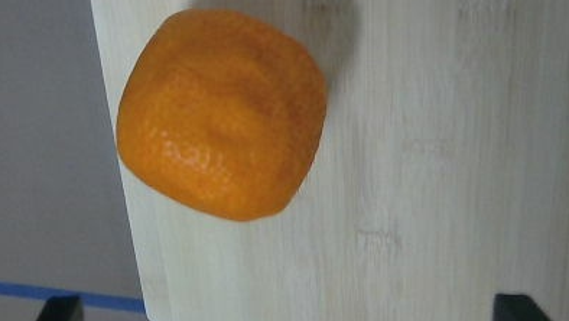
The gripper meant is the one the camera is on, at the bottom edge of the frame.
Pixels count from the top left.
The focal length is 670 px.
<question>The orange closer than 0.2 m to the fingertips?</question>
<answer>Yes</answer>
